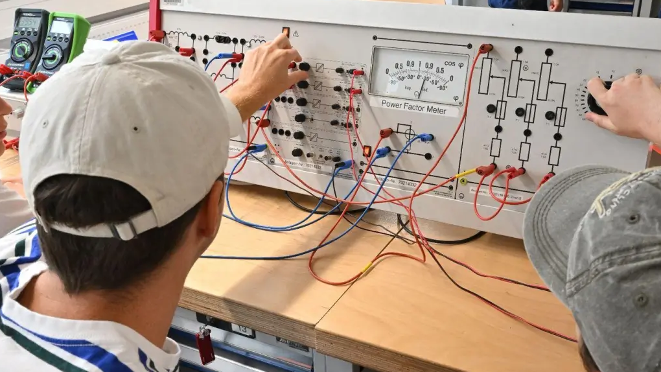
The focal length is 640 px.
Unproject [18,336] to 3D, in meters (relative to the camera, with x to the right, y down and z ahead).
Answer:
(-0.32, 0.15, 0.66)

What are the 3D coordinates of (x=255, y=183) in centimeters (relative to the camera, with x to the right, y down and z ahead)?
(-16, -1, 140)

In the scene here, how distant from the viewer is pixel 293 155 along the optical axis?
4.32 ft

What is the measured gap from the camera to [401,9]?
1.12 meters

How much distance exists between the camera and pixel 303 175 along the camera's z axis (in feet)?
4.33

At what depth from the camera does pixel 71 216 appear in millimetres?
652

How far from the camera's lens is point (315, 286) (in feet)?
3.53

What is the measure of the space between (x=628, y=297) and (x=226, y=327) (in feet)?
2.83

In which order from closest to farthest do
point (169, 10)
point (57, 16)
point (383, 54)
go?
point (383, 54) < point (169, 10) < point (57, 16)

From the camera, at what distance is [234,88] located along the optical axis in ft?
3.95

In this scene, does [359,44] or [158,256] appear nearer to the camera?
[158,256]

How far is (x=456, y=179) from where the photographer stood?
116 centimetres

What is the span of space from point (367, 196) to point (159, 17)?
59 cm

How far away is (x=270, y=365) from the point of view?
1.21m

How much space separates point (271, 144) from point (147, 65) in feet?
2.10

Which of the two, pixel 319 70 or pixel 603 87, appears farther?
pixel 319 70

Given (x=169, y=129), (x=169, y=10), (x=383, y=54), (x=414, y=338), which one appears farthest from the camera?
(x=169, y=10)

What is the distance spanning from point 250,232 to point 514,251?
51 cm

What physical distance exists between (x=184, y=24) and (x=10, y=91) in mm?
683

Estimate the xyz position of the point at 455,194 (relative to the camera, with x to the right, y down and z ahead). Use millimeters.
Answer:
(230, 15, 1176)

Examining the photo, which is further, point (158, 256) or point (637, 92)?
point (637, 92)

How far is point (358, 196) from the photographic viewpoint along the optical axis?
1.27m

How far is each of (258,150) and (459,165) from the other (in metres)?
0.43
